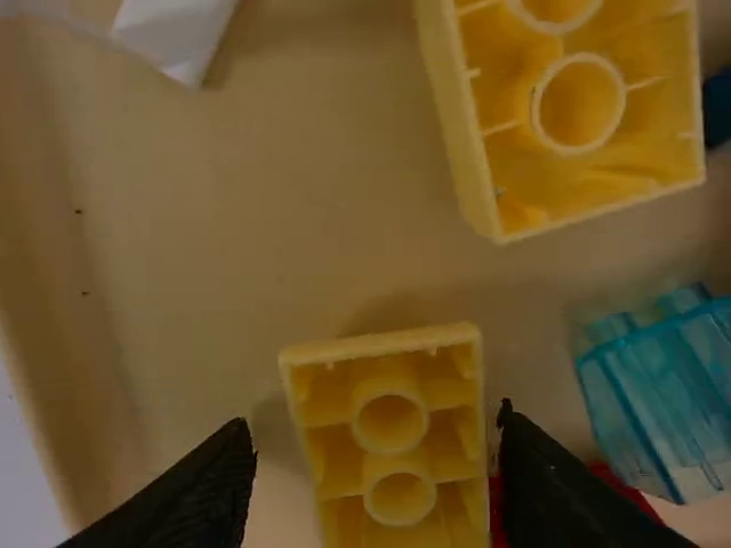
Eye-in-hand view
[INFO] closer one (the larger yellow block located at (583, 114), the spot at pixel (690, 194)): The larger yellow block located at (583, 114)
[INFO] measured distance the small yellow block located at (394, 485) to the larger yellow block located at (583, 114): 0.07 m
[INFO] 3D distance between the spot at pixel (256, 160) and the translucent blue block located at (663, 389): 0.09 m
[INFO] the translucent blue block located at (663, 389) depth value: 0.09 m
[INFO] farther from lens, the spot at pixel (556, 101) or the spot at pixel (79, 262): The spot at pixel (79, 262)
